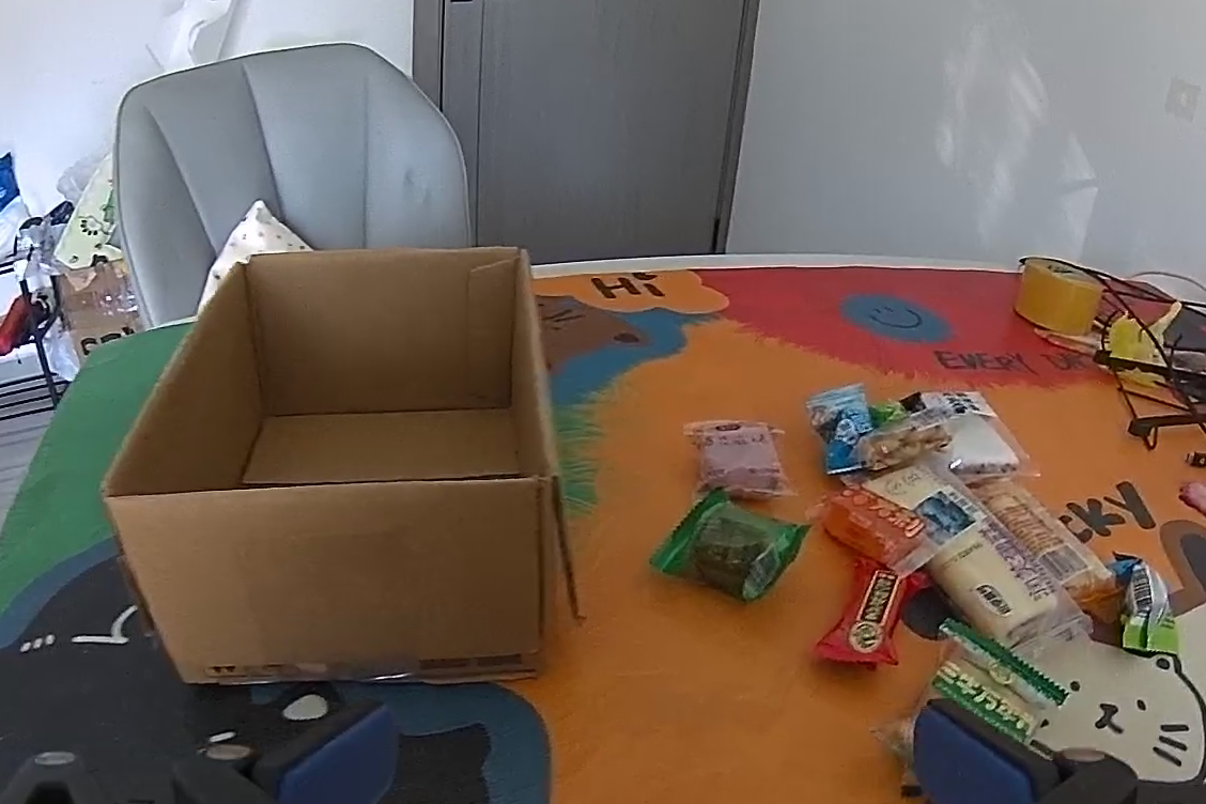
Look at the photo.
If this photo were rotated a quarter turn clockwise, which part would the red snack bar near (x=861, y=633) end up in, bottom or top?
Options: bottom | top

bottom

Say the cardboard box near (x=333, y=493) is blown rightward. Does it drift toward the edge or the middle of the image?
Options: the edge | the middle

the middle

